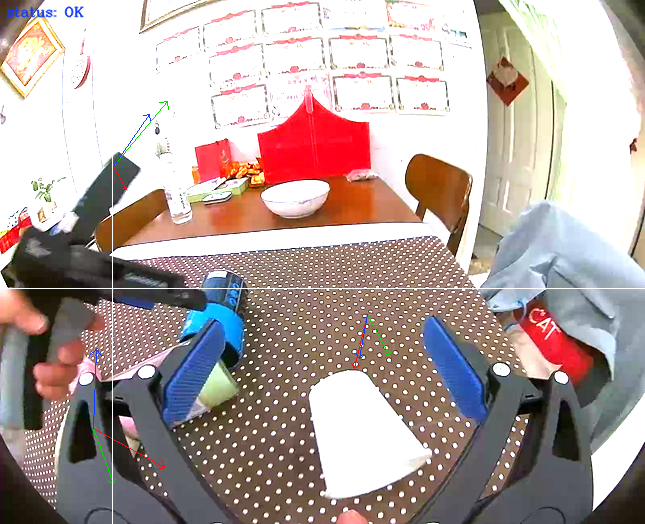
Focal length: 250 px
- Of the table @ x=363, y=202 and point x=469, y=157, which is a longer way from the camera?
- point x=469, y=157
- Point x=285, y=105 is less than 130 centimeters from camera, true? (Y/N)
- Y
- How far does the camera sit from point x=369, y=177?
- 83.4 centimeters
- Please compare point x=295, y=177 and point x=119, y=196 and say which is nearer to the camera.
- point x=119, y=196
